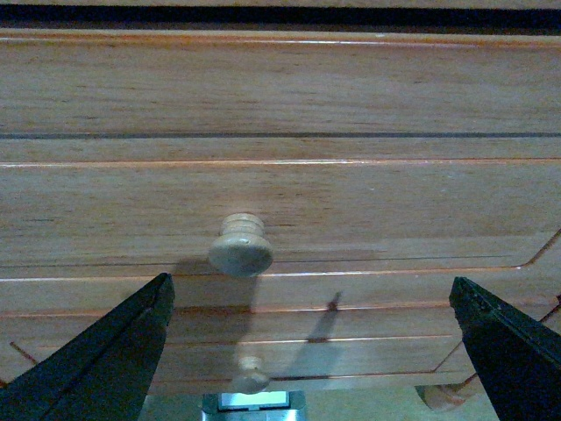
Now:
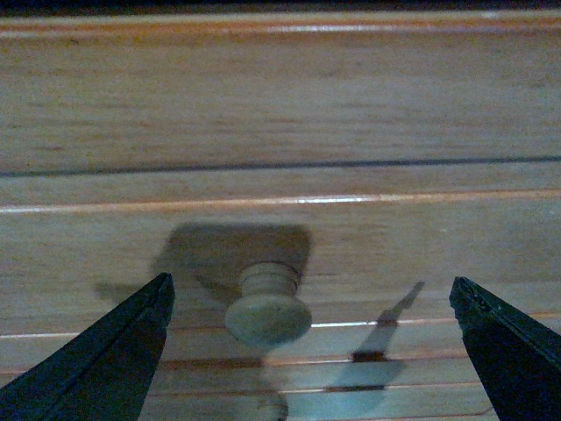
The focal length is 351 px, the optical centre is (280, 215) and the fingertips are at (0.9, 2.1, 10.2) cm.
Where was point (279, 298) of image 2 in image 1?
[248, 235]
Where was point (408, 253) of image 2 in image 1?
[347, 208]
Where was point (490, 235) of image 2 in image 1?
[407, 194]
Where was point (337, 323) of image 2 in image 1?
[299, 272]
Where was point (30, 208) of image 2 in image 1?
[65, 164]
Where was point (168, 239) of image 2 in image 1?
[166, 192]
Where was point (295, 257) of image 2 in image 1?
[262, 209]
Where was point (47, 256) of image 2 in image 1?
[73, 204]
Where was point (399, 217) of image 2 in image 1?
[337, 177]
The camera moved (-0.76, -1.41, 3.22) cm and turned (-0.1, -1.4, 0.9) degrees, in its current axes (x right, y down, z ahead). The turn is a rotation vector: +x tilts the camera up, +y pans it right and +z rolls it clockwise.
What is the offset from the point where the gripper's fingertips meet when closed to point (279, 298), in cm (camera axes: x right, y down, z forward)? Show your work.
In image 1: (248, 235)
Lens distortion: small
Without the rotation = (248, 235) rotated by (0.1, 1.4, -0.9) degrees = (257, 235)
Parallax in y = 235 − 298 = -63 px
Pixels from centre = 235 − 215 = 20 px
Depth = (focal length × move down − pixels from centre × move ahead) / parallax = (351 × (-1.41) − 20 × 3.22) / (-63) = (-494.91 − 64.4) / (-63) = -559.31 / (-63) = 8.9 cm
Right of the camera = (x − centre x) × depth / focal length = (279 − 280) × 8.9 / 351 = 0.0 cm
Down from the camera = (y − centre y) × depth / focal length = (298 − 215) × 8.9 / 351 = 2.1 cm
Offset = (right, down, depth) − fingertips = (0.0, 2.1, 8.9) − (0.9, 2.1, 10.2) = (-0.9, 0.0, -1.3) cm
Between the fingers? yes
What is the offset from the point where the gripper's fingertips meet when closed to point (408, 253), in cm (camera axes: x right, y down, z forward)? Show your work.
In image 1: (347, 208)
Lens distortion: small
Without the rotation = (347, 208) rotated by (0.1, 1.4, -0.9) degrees = (356, 206)
Parallax in x = 356 − 408 = -52 px
Pixels from centre = 356 − 280 = 76 px
Depth = (focal length × move right − pixels from centre × move ahead) / parallax = (351 × (-0.76) − 76 × 3.22) / (-52) = (-266.76 − 244.72) / (-52) = -511.48 / (-52) = 9.8 cm
Right of the camera = (x − centre x) × depth / focal length = (408 − 280) × 9.8 / 351 = 3.6 cm
Down from the camera = (y − centre y) × depth / focal length = (253 − 215) × 9.8 / 351 = 1.1 cm
Offset = (right, down, depth) − fingertips = (3.6, 1.1, 9.8) − (0.9, 2.1, 10.2) = (2.7, -1.0, -0.4) cm
Between the fingers? maybe
